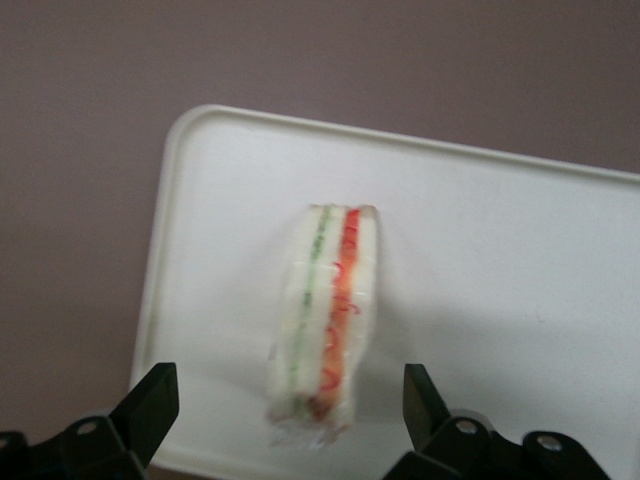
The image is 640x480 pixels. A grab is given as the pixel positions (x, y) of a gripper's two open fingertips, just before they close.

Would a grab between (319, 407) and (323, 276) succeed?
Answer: No

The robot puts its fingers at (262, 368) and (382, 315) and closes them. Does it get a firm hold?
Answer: No

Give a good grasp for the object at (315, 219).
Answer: [[256, 335], [388, 350]]

